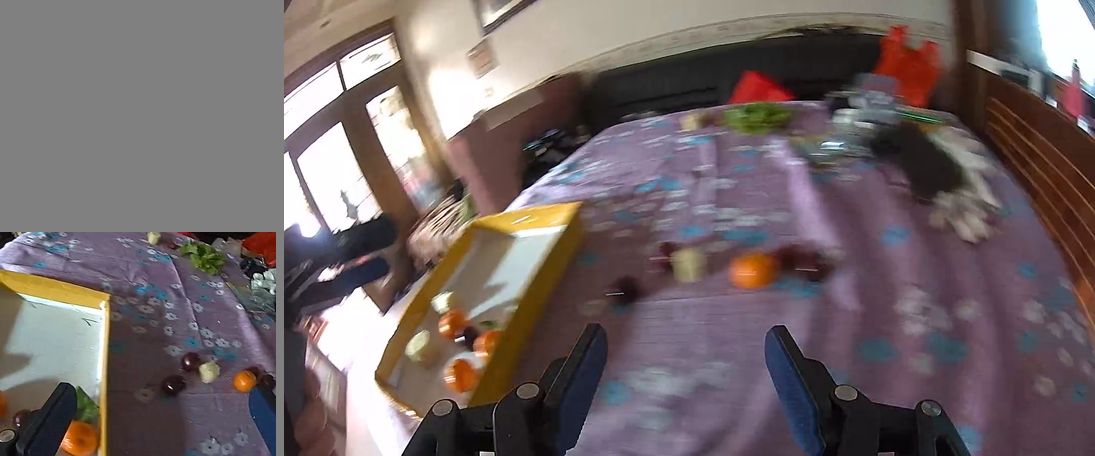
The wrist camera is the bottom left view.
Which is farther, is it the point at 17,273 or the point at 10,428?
the point at 17,273

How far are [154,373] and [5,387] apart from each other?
198 mm

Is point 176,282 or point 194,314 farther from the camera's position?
point 176,282

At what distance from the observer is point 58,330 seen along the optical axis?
33.2 cm

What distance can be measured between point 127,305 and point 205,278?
256 mm

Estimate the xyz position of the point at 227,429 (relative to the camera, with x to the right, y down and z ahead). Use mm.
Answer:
(118, 120, 297)

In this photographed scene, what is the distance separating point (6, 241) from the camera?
1.050m

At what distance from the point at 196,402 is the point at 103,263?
13.59 inches

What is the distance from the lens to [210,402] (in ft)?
1.064

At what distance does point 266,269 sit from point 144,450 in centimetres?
61.2

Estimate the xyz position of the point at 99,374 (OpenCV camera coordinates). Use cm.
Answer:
(-4.9, 3.9, 30.3)

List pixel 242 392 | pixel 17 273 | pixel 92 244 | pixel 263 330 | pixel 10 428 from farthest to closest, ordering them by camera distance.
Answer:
pixel 92 244, pixel 263 330, pixel 242 392, pixel 17 273, pixel 10 428

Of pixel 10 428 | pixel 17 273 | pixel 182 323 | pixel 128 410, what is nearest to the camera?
pixel 10 428

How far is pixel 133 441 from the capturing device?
260mm

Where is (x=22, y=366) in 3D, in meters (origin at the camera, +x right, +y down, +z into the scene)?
(-0.145, 0.031, 0.276)

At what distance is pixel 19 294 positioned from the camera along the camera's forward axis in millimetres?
341

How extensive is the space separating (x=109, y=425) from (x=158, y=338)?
16.8 centimetres

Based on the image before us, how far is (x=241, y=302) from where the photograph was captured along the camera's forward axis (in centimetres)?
51.7

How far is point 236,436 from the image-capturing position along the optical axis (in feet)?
0.959

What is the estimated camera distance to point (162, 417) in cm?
29.0

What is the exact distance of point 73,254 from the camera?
1.590 feet

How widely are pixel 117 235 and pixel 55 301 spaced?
1.118 ft

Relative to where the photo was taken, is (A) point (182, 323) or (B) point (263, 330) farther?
(B) point (263, 330)
